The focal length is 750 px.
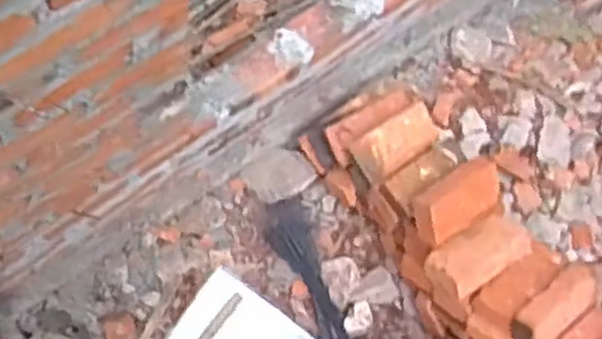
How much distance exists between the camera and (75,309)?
131.4cm

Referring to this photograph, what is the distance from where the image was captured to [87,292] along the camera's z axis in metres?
1.324

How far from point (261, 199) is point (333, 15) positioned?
0.361 metres

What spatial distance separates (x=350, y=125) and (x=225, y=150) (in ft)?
0.826

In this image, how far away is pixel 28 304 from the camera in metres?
1.308

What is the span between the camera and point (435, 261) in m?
1.212

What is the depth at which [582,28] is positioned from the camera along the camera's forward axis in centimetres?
170.0

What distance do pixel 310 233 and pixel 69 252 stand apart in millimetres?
442

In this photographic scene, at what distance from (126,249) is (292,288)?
12.32 inches

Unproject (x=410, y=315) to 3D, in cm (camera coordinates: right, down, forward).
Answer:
(20.3, 27.0, 139.1)

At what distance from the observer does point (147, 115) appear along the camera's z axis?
3.454 ft

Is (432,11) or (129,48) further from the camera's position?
(432,11)

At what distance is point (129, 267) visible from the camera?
1337 millimetres

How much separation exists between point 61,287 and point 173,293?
199 mm

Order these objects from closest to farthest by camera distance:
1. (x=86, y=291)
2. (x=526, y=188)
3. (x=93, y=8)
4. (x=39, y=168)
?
1. (x=93, y=8)
2. (x=39, y=168)
3. (x=86, y=291)
4. (x=526, y=188)

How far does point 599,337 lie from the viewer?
117.7cm

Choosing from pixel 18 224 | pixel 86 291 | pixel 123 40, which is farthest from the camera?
pixel 86 291

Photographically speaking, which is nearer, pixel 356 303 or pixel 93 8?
pixel 93 8

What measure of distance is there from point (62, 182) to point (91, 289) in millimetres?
345

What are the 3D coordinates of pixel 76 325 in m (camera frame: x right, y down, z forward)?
(-0.396, 0.276, 1.307)

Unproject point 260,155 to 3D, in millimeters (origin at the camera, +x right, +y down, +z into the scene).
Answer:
(-78, -27, 1458)

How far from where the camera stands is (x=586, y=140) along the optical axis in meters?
1.580

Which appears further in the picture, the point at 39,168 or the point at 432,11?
the point at 432,11
